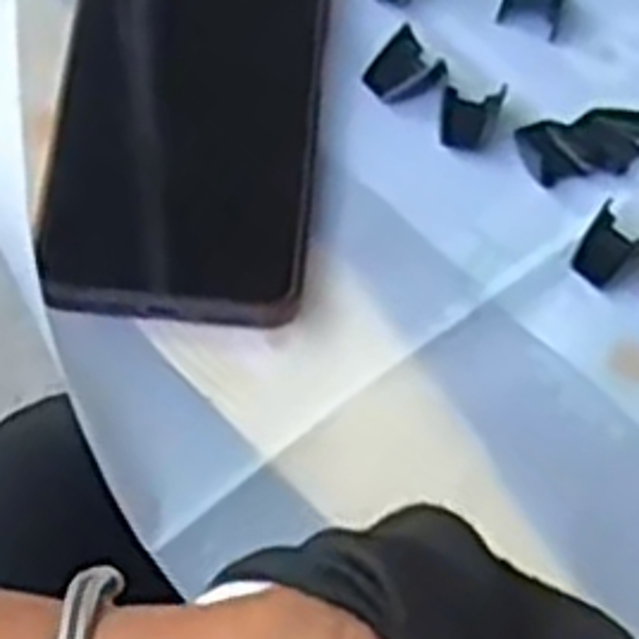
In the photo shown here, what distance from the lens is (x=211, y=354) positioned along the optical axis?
437mm

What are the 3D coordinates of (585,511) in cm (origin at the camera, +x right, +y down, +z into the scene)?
(6.9, 5.0, 41.6)

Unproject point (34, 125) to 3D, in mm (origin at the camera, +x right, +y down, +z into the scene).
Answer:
(-85, -58, 464)

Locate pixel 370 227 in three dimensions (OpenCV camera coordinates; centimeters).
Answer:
(1.4, -2.6, 45.8)

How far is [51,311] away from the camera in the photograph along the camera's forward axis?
428 millimetres

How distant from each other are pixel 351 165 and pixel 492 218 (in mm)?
44

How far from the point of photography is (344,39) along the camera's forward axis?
492 mm

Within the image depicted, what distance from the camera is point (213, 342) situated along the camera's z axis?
0.439 metres

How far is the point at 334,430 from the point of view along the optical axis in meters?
0.425

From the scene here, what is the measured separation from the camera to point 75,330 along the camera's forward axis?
0.430m

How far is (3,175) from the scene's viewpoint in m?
0.454

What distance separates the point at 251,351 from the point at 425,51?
0.117 metres

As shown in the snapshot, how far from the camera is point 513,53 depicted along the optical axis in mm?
496

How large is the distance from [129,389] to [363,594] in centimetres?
15.8

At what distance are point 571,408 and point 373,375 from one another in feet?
0.176

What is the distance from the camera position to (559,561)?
1.344 feet
